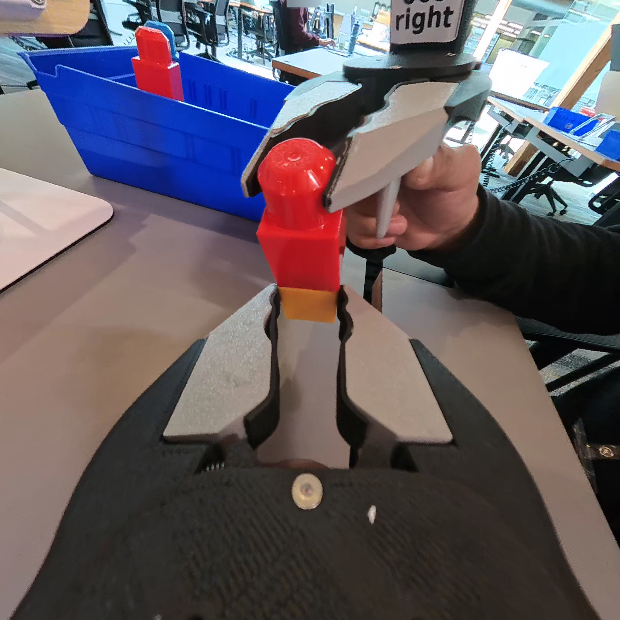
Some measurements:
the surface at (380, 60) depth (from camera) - 154 millimeters
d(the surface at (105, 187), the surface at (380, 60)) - 309 millimeters
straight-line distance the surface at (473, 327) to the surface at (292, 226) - 256 millimeters
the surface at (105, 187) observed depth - 295 millimeters
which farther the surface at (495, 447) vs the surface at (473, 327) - the surface at (473, 327)
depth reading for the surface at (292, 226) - 94 millimeters
